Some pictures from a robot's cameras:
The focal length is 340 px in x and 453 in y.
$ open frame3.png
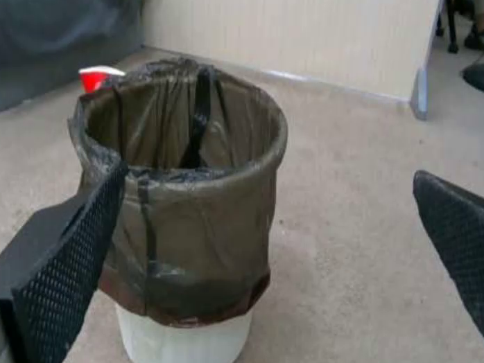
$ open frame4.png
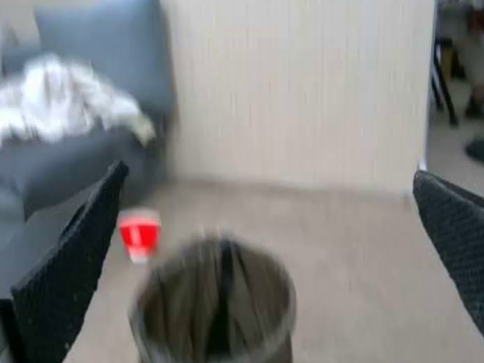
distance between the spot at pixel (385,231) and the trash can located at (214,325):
748 millimetres.
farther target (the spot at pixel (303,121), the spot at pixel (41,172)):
The spot at pixel (303,121).
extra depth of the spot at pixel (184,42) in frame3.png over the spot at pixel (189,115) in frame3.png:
957 millimetres.
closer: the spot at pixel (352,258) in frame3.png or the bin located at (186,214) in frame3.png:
The bin located at (186,214) in frame3.png.
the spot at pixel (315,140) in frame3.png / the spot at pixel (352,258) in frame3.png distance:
418 millimetres.
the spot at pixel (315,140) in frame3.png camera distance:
993 millimetres.
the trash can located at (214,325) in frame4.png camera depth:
641 millimetres.
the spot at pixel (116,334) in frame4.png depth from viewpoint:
842 millimetres.
